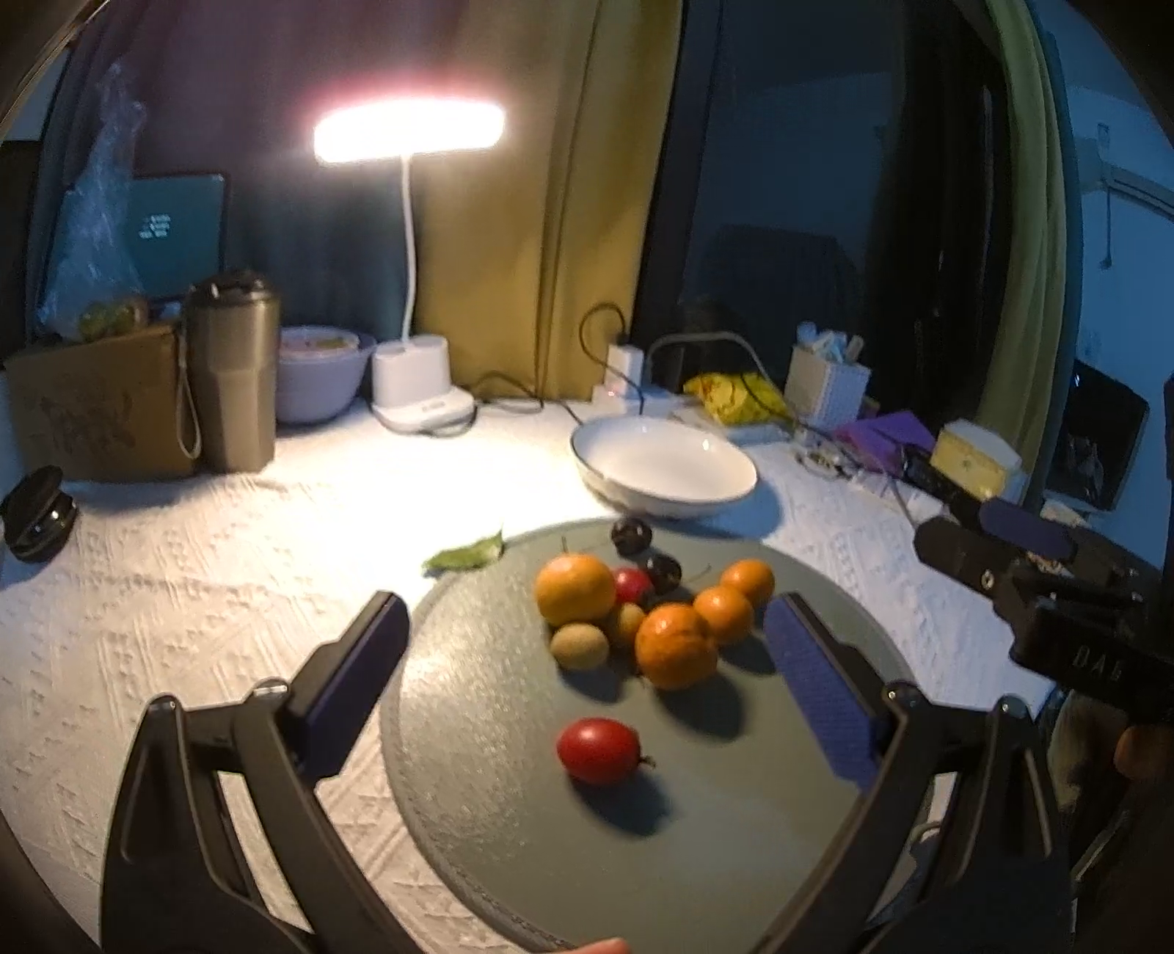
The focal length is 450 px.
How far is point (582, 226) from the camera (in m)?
0.465
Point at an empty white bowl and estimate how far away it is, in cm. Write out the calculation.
Position in the image: (665, 466)
Edges: (572, 454), (756, 484)
Apparent span = √((756 − 572)² + (484 − 454)²) = 186 px
Physical span ≈ 17.1 cm
Distance from the camera = focal length × physical span / apparent span = 450 × 17.1 / 186 = 41.4 cm
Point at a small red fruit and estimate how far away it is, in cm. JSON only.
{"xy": [632, 585], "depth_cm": 24.8}
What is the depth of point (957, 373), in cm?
79.6
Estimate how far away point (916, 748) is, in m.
0.047
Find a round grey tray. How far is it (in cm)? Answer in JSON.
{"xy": [483, 770], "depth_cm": 15.7}
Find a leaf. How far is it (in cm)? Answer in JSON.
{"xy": [465, 554], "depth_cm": 28.2}
